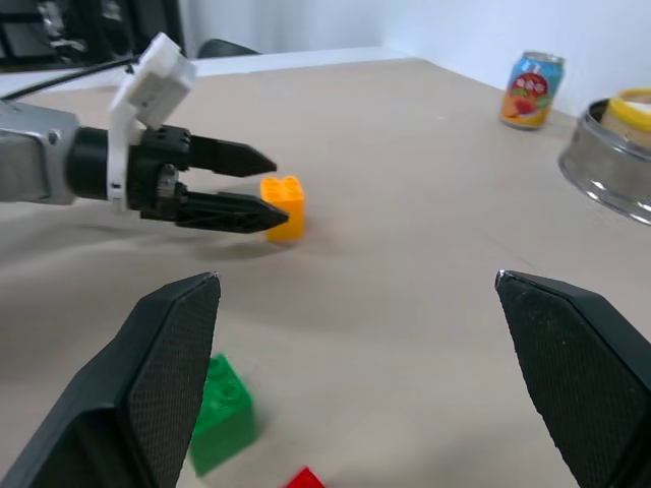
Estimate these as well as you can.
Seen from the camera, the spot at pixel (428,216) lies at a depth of 35.6 centimetres.
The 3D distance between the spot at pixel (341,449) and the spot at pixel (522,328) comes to 12.6 centimetres.
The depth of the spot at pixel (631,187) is 39.4 centimetres.
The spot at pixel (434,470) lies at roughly 17.5 centimetres from the camera.
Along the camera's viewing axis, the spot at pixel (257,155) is 33.4 centimetres out.
